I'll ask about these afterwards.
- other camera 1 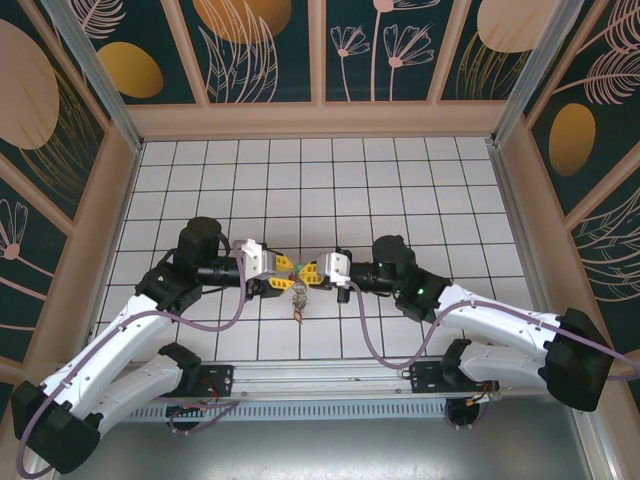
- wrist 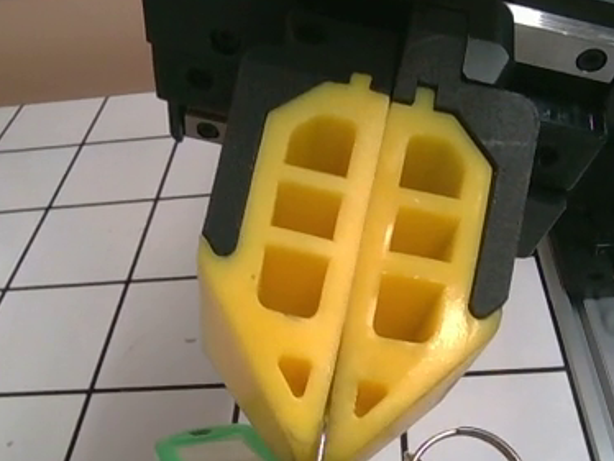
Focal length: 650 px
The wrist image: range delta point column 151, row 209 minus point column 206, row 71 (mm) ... 412
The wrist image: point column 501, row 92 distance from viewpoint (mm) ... 114
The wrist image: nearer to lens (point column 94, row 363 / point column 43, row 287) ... point column 94, row 363
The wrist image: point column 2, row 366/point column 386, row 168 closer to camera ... point column 386, row 168
